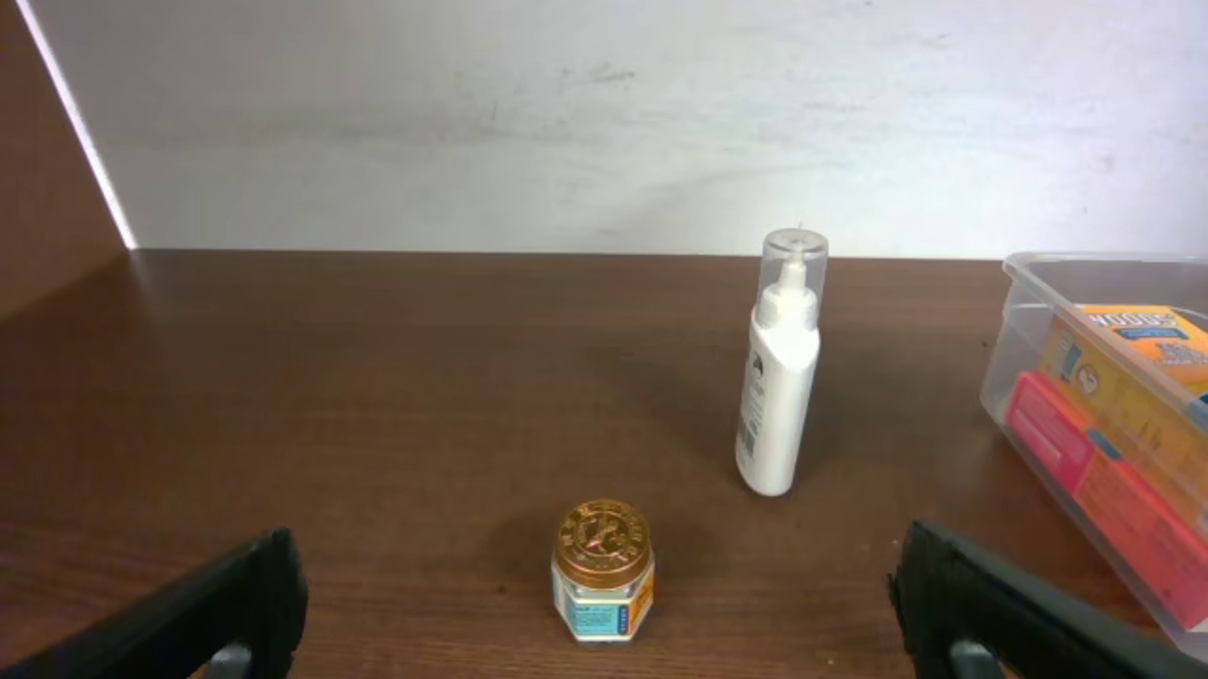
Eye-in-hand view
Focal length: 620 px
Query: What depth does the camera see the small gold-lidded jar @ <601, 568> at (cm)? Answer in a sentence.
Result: The z-distance from the camera to the small gold-lidded jar @ <601, 568> is 24.6 centimeters.
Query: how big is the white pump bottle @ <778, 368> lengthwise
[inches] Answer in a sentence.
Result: Measured end to end, the white pump bottle @ <778, 368> is approximately 5.7 inches.
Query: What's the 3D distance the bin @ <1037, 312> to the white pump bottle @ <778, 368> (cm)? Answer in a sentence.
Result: The real-world distance between the bin @ <1037, 312> and the white pump bottle @ <778, 368> is approximately 18.2 centimeters.
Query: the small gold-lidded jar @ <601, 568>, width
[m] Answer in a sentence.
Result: The small gold-lidded jar @ <601, 568> measures 0.042 meters across.
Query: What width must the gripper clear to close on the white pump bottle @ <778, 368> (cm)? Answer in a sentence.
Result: The white pump bottle @ <778, 368> measures 3.4 centimeters across.
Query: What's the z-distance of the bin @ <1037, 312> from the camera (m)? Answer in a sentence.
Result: From where the picture was taken, the bin @ <1037, 312> is about 0.356 meters away.
